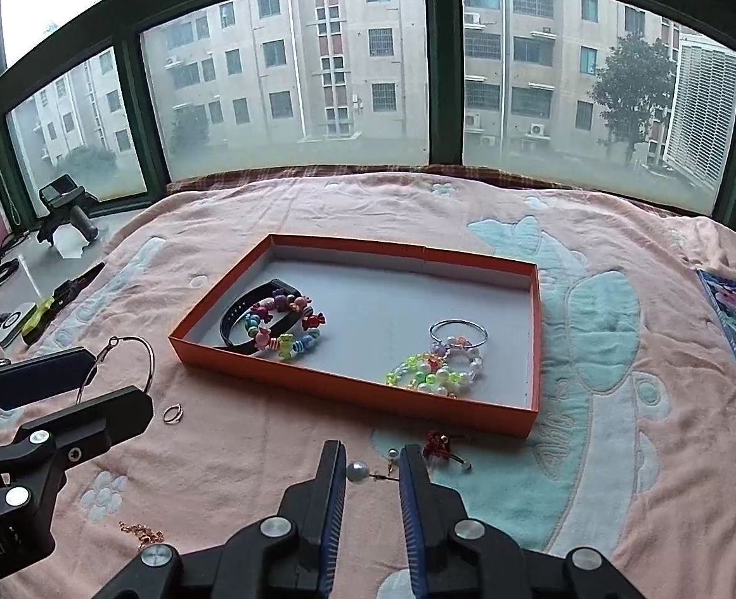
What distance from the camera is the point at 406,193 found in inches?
23.17

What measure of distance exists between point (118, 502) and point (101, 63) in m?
0.89

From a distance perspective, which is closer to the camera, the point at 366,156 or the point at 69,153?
the point at 366,156

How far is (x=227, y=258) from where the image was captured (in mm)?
476

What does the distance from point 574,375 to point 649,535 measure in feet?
0.48

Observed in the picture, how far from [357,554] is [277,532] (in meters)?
0.15

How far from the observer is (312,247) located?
1.450ft

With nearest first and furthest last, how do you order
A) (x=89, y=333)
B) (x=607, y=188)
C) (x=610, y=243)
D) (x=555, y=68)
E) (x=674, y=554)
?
(x=674, y=554)
(x=89, y=333)
(x=610, y=243)
(x=555, y=68)
(x=607, y=188)

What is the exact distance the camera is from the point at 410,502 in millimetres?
88

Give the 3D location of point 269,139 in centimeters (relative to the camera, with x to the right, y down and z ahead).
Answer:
(-18.9, -31.7, 70.3)

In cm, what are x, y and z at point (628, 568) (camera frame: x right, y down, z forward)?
(15.6, 15.1, 15.0)

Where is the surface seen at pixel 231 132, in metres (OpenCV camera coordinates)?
(-0.271, -0.341, 0.702)

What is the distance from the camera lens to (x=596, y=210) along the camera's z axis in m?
0.54

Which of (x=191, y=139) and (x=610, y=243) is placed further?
(x=191, y=139)

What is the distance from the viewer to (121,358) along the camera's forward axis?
337 mm

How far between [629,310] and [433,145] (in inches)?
16.94

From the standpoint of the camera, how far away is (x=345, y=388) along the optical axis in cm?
26.4

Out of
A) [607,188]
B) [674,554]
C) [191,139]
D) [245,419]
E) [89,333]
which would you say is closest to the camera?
[674,554]

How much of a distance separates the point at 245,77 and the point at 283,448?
2.208ft

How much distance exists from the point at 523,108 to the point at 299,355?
22.07 inches

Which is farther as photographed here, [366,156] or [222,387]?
[366,156]

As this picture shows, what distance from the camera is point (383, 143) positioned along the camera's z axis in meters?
0.67

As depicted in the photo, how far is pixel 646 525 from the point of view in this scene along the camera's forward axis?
16.9cm
